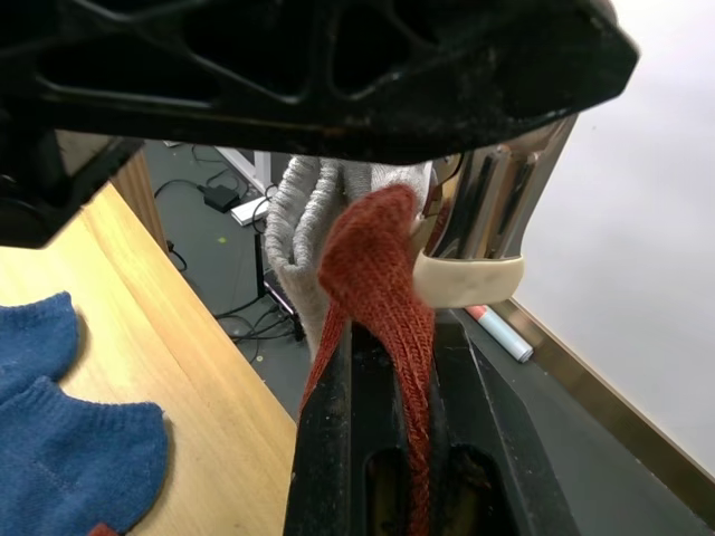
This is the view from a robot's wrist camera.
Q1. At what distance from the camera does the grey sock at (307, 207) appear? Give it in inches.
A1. 4.1

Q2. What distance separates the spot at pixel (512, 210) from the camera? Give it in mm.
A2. 65

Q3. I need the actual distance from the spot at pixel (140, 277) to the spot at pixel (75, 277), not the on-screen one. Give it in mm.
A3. 42

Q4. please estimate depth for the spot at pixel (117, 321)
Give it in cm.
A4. 27.5

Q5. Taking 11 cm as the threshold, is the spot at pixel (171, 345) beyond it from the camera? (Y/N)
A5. Y.

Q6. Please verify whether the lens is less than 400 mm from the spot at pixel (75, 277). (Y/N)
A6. Y.

